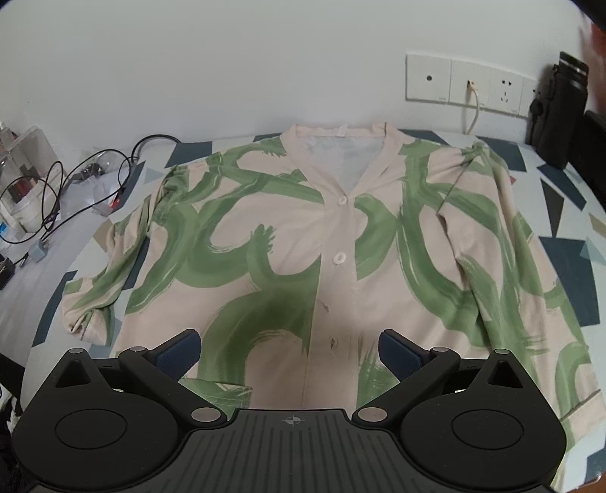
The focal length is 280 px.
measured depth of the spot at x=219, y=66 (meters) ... 0.43
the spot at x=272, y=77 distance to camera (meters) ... 0.45
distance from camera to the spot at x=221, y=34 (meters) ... 0.38
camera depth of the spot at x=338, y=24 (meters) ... 0.35
